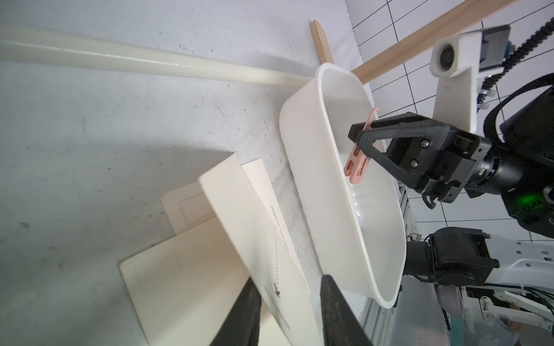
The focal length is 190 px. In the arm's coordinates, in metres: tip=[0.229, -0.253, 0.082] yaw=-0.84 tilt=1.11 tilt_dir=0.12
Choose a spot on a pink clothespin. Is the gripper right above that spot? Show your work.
Pink clothespin: pixel (356, 163)
Spot straight below the gripper: (216, 274)
Gap right in the picture ≈ 0.123 m
Gap up in the picture ≈ 0.099 m
Picture right, in the arm's axes = (cos(yaw), sin(yaw)) = (cos(-0.84), sin(-0.84)) = (0.667, -0.745)
Picture up, in the arm's axes = (-sin(yaw), cos(yaw)) = (0.745, 0.667)
Move = gap right × picture right + gap up × picture up = 0.123 × (0.667, -0.745) + 0.099 × (0.745, 0.667) = (0.156, -0.026) m
Goal = tip + move = (0.229, -0.253) + (0.156, -0.026) = (0.385, -0.279) m
Length of the move = √(0.156² + (-0.026)²) = 0.158 m
Lined up (within 0.02 m)? 0.158 ≥ 0.02, so no
